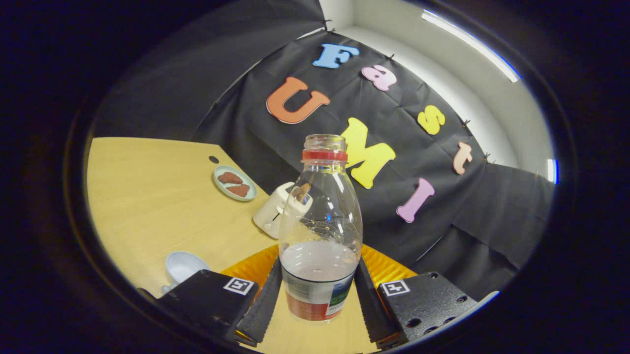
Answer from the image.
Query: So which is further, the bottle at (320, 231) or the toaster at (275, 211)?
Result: The toaster is the farther one.
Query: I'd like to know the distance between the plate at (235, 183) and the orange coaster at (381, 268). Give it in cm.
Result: My estimate is 62.1cm.
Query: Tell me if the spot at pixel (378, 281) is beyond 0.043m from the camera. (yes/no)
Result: Yes
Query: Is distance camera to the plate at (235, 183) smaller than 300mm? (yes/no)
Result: No
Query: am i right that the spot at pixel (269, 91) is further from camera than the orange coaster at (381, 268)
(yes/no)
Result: Yes
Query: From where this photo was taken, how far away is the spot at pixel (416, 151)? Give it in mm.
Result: Roughly 818mm.
